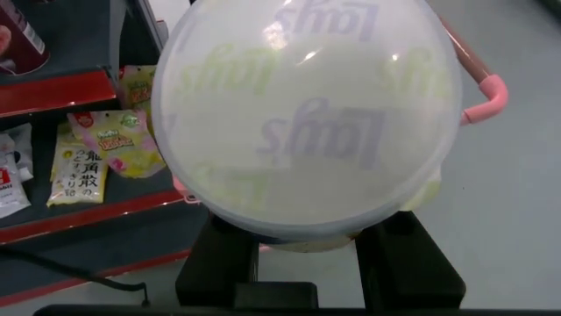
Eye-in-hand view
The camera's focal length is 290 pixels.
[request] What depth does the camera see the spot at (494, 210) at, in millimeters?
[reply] ~1329 mm
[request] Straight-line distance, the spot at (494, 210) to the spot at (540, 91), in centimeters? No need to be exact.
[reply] ~96 cm
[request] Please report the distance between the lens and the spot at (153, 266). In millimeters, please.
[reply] ~1158 mm
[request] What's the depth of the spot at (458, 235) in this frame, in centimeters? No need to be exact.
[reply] ~126 cm
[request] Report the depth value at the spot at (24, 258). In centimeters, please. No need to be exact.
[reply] ~106 cm
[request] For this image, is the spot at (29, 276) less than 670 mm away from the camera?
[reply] Nope
